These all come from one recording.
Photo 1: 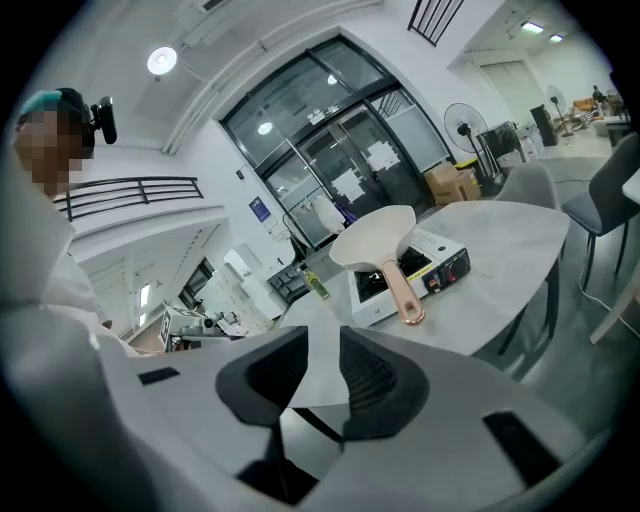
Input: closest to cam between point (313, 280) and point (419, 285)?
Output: Point (419, 285).
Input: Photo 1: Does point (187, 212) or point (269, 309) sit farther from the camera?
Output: Point (269, 309).
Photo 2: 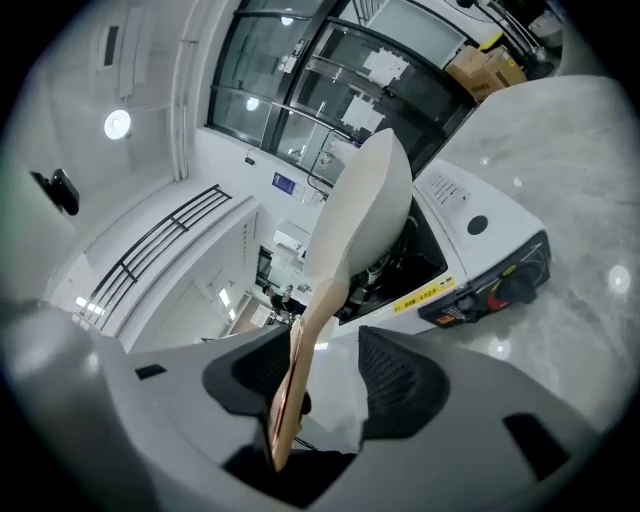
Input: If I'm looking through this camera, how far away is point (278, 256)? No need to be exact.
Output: About 3.6 meters.
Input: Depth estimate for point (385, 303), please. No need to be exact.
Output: About 0.2 meters.
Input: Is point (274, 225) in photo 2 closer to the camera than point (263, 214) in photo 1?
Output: No.
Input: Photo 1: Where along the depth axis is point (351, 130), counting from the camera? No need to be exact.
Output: About 2.3 meters.
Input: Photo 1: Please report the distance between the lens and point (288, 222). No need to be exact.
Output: About 2.9 meters.
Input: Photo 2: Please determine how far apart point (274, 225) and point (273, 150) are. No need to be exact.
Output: About 1.7 meters.
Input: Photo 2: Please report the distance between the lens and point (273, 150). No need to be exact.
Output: About 2.5 meters.
